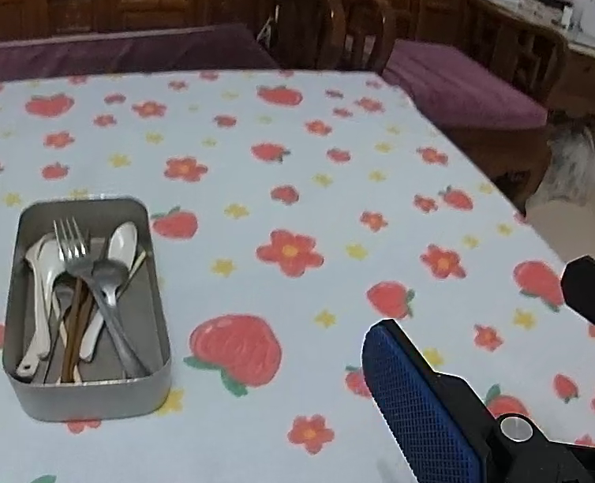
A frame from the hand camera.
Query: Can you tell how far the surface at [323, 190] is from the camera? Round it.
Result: 61 cm
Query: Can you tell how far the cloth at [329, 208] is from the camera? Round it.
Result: 58 cm
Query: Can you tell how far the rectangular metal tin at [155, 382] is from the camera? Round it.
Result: 32 cm
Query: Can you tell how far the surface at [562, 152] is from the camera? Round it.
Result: 169 cm
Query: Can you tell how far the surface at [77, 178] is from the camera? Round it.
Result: 54 cm
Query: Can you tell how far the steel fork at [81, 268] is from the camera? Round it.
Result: 41 cm
